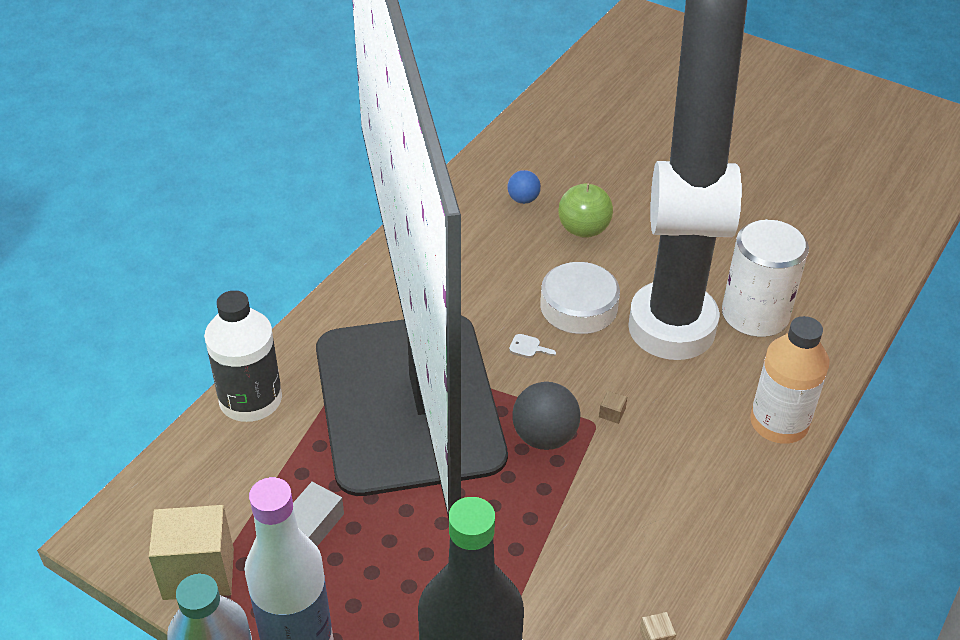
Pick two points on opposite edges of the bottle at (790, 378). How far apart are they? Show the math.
Real size ≈ 5.7 cm
Endpoints: (762, 371), (821, 387)
Apparent size = √((821 − 762)² + (387 − 371)²) = 61 px
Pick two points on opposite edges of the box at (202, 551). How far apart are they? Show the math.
Real size ≈ 7.7 cm
Endpoints: (149, 555), (233, 549)
Apparent size = √((233 − 149)² + (555 − 549)²) = 84 px
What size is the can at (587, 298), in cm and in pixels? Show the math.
Real size ≈ 8.3 cm
Endpoints: (541, 298), (618, 298)
Apparent size = 618 − 541 = 77 px
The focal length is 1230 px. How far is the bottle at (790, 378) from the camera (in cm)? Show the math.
Distance = focal length × real size / apparent size = 1230 × 5.7 / 61 = 114.9 cm
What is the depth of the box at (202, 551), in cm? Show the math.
Distance = focal length × real size / apparent size = 1230 × 7.7 / 84 = 112.8 cm
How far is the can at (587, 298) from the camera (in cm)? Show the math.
Distance = focal length × real size / apparent size = 1230 × 8.3 / 77 = 132.6 cm
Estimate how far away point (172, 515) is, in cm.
107.1
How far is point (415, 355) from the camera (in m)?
1.059
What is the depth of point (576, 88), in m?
1.645
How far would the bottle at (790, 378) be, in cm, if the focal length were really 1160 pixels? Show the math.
Distance = focal length × real size / apparent size = 1160 × 5.7 / 61 = 108.4 cm
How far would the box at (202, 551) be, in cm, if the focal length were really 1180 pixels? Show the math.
Distance = focal length × real size / apparent size = 1180 × 7.7 / 84 = 108.2 cm
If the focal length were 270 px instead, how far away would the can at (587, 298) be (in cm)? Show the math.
Distance = focal length × real size / apparent size = 270 × 8.3 / 77 = 29.1 cm
